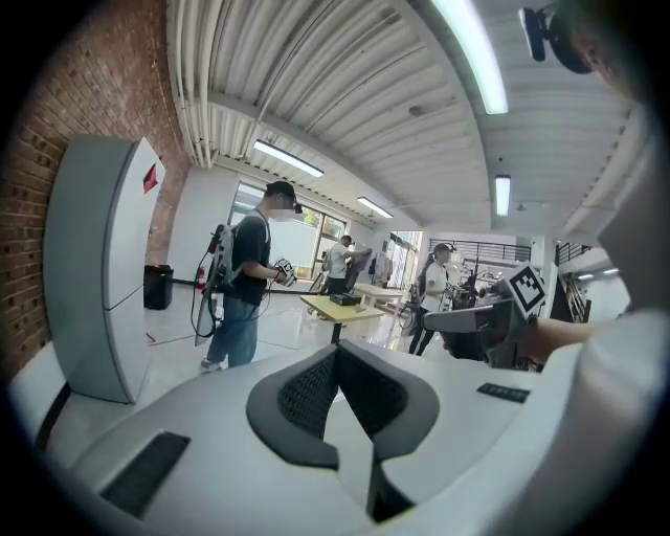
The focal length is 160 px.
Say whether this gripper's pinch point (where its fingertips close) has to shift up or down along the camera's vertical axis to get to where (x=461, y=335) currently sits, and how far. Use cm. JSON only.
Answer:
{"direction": "down", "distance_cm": 4.5}

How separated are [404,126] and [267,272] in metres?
2.185

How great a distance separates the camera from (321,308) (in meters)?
1.240

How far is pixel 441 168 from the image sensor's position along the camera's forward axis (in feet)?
6.370

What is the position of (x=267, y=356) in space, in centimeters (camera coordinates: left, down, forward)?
(71.6, 93.6, 143.8)

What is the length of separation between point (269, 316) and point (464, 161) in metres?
3.795

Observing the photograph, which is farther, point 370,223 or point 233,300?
point 370,223

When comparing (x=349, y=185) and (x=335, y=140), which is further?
(x=349, y=185)

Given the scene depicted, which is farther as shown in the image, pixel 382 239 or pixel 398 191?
pixel 382 239

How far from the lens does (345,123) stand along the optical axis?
1.618 metres

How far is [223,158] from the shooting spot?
2615mm

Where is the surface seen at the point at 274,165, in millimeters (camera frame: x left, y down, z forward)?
(1348, -2206, 2992)

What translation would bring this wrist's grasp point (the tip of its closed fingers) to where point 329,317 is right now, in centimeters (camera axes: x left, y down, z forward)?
(6.0, 31.5, 99.4)

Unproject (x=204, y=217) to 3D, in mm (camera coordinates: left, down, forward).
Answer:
(2840, -1066, 2750)

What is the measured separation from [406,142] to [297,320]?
3.155 m

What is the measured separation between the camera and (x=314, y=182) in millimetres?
3582

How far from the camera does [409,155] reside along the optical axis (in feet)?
6.323

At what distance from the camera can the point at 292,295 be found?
4.074 metres

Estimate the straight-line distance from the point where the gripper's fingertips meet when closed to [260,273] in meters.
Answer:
0.830

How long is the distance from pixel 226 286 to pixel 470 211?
4.389 meters

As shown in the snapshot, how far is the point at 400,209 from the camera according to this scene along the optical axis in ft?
11.596

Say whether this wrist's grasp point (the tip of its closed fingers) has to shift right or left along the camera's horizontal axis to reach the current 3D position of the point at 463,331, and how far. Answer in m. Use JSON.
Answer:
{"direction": "right", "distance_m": 0.165}

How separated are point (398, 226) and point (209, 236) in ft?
16.317

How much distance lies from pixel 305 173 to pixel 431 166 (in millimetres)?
2526

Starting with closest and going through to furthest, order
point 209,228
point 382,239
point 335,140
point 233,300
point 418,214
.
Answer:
point 233,300, point 335,140, point 209,228, point 418,214, point 382,239

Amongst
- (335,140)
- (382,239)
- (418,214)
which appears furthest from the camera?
(382,239)

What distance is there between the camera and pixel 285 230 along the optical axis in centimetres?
415.5
